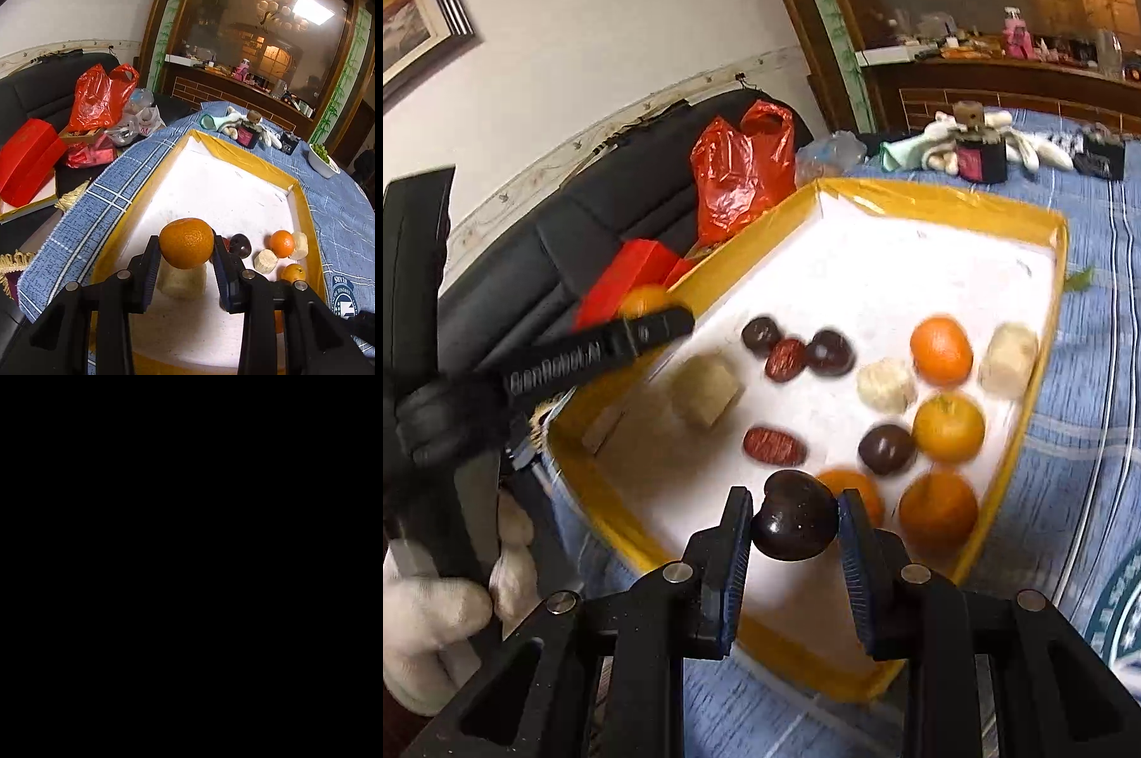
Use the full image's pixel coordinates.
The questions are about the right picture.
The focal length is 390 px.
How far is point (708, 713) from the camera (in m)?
0.124
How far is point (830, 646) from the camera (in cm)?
13.4
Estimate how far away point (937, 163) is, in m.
0.360
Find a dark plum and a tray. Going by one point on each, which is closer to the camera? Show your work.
Dark plum: at (794, 516), depth ≈ 11.3 cm
Tray: at (921, 199), depth ≈ 27.8 cm
Depths: 11.3 < 27.8
Answer: dark plum
